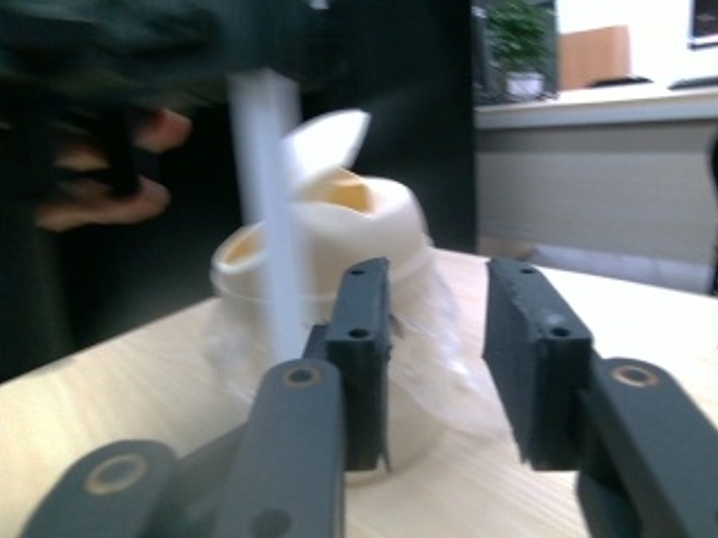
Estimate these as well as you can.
how far away is the surface at x=633, y=175 from the camera in this shot
I need it in cm.
Close to 143.3 cm.

Kindly provide the distance between the surface at x=528, y=496 and the surface at x=373, y=429. I need it in cm.
23.5 cm or so.

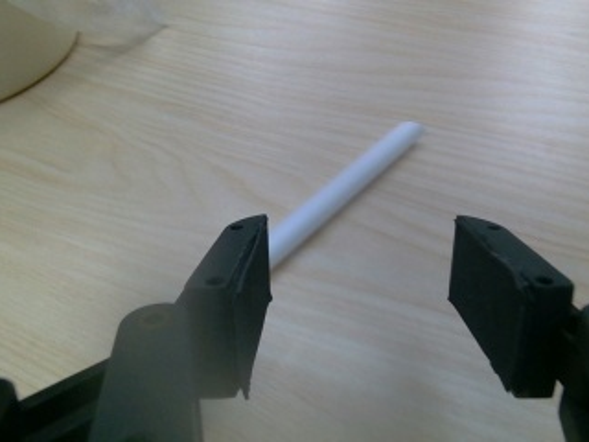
how far away is the surface at x=234, y=345 from the camera in this shot
I need it in cm.
Close to 7.4 cm.

Kindly provide the distance between the surface at x=214, y=406 and the surface at x=23, y=41. I need it in cm.
21.7 cm or so.

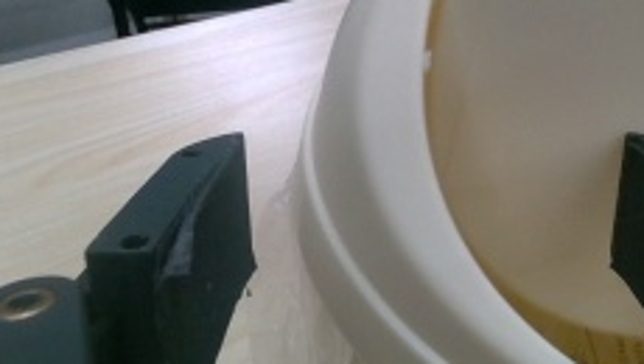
how far away is the surface at x=516, y=82 from the camera in this shot
I need it in cm.
Close to 10.4 cm.

Kindly provide the distance between the surface at x=564, y=12 and the surface at x=351, y=281. I need it in cm.
5.6 cm or so.

